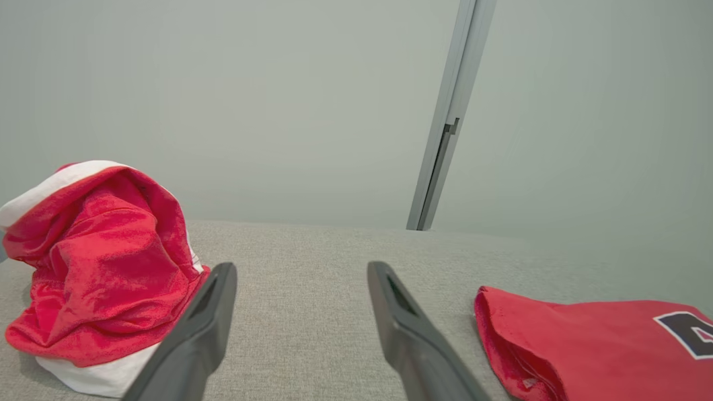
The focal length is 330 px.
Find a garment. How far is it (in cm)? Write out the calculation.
Location: (92, 225)
Opposite edges: (25, 351), (149, 177)
Size in pixels = √((149 − 25)² + (351 − 177)²) = 214 px
Actual size ≈ 14.3 cm
Depth = focal length × actual size / size in pixels = 330 × 14.3 / 214 = 22.1 cm
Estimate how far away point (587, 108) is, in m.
0.683
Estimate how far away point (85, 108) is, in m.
0.630
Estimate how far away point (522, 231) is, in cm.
82.7
